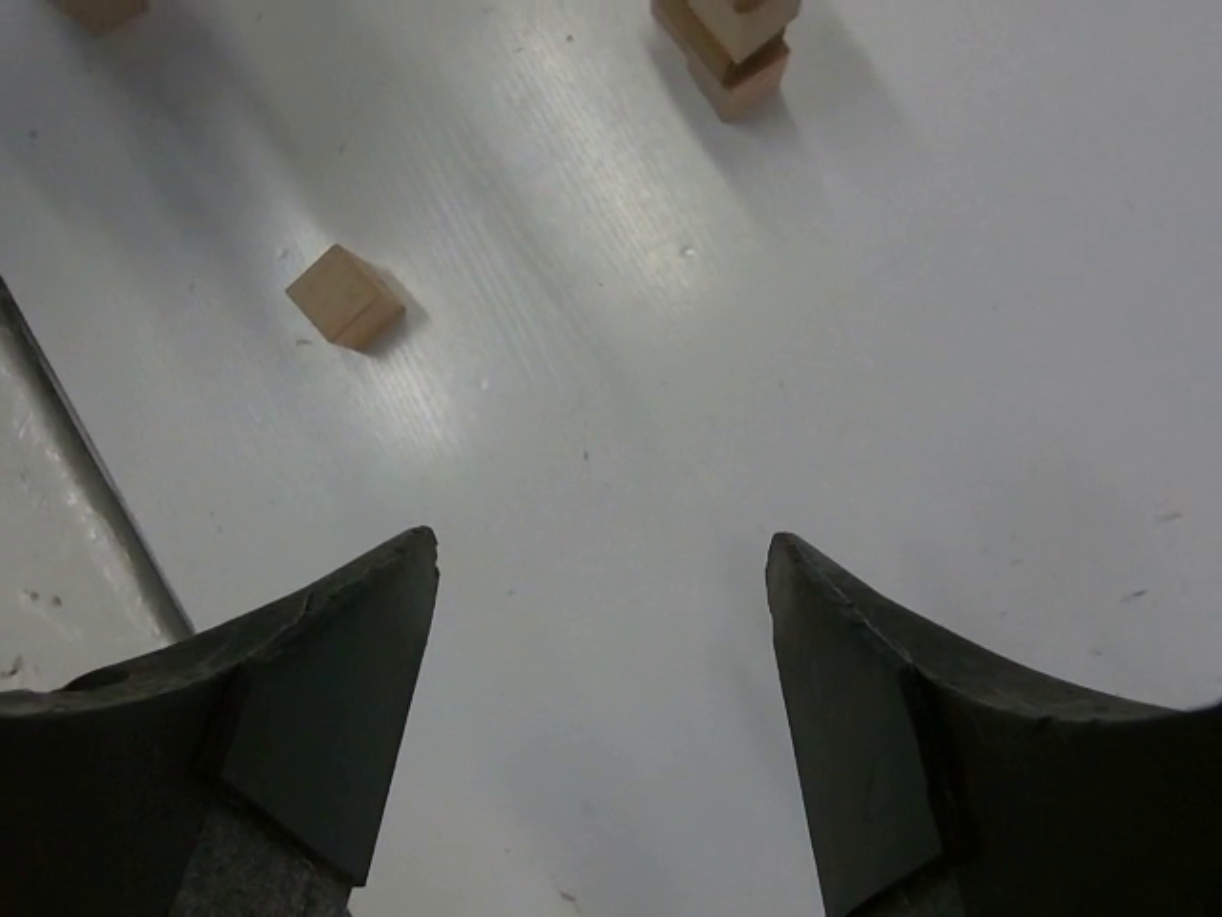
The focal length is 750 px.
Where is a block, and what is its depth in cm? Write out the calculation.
Pixel: (340, 295)
Edges: (314, 264), (378, 335)
Apparent span = √((378 − 314)² + (335 − 264)²) = 96 px
Actual span ≈ 3.8 cm
Distance from the camera = focal length × actual span ÷ apparent span = 750 × 3.8 ÷ 96 = 29.7 cm
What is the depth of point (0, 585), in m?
0.339
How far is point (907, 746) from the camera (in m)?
0.072
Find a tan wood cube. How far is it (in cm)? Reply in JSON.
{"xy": [749, 37], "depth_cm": 26.6}
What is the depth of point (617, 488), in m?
0.329
